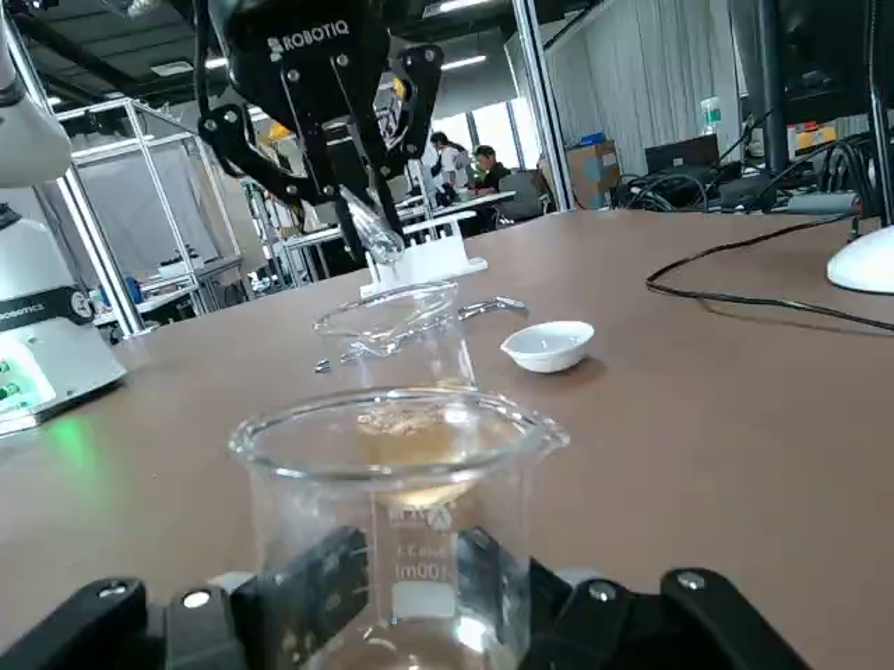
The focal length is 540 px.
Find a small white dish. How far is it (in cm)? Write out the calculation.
Position in the image: (548, 348)
Endpoints: (500, 346), (584, 346)
Size in pixels = 584 − 500 = 84 px
True size ≈ 6.4 cm
Distance from the camera = focal length × true size ÷ size in pixels = 540 × 6.4 ÷ 84 = 41.1 cm
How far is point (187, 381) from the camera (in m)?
0.687
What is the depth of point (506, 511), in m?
0.106
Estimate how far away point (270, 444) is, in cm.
11.6
